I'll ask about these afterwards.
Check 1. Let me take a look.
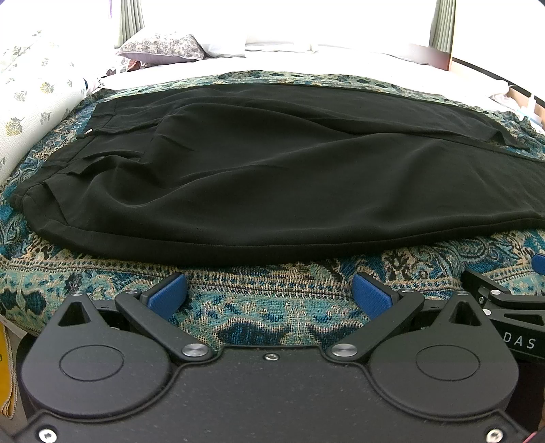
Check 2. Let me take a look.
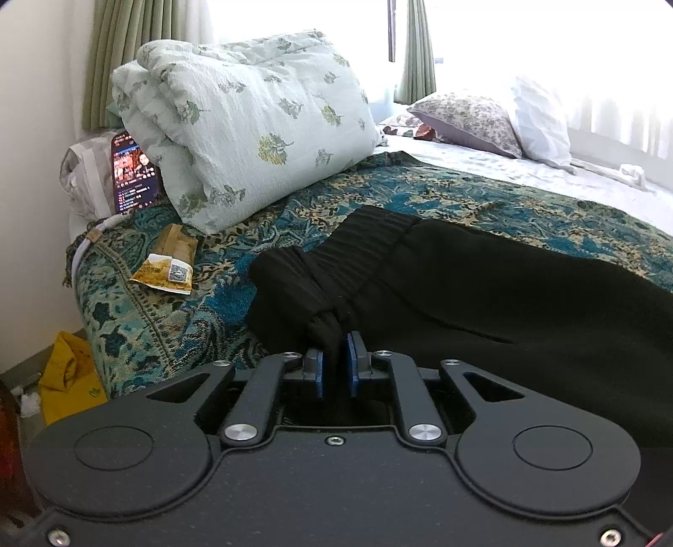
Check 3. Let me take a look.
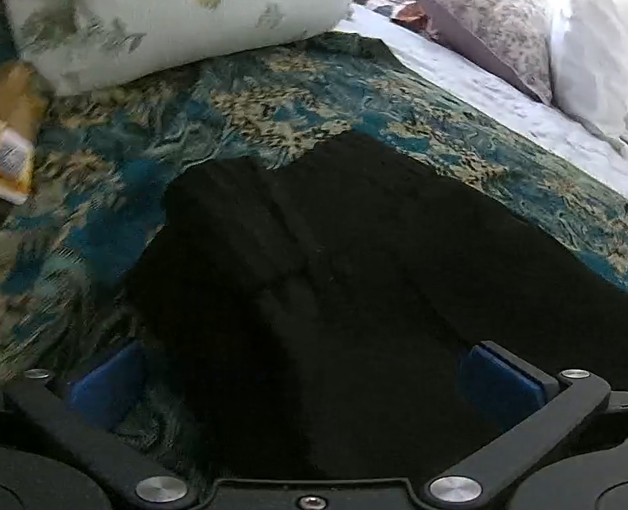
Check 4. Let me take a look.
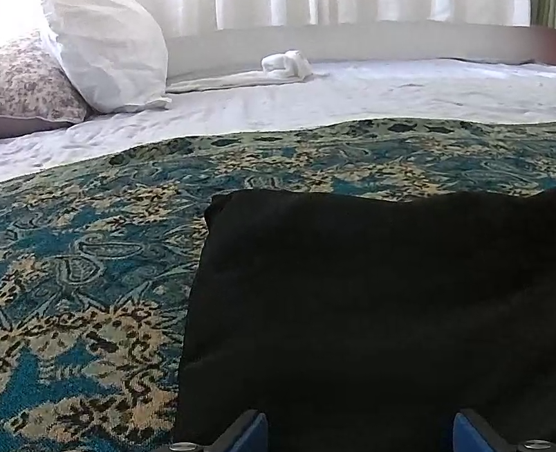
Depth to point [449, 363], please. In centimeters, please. 17.8 cm
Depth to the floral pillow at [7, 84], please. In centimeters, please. 99.9 cm
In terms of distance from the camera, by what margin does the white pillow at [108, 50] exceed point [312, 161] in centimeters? 49.7 cm
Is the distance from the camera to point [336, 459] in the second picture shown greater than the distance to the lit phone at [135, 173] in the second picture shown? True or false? false
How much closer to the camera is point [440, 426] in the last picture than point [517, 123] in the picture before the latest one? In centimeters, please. 47.1 cm
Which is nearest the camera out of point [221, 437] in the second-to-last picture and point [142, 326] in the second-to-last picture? point [221, 437] in the second-to-last picture
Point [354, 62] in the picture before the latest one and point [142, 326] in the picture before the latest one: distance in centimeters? 47.8 cm
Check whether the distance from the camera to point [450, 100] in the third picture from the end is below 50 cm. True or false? false
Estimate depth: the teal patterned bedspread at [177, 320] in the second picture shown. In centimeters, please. 18.1 cm
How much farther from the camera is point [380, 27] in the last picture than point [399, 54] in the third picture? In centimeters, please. 91.5 cm
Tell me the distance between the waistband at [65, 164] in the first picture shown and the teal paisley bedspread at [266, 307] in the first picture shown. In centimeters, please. 30.4 cm
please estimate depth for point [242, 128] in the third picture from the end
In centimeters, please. 32.2 cm
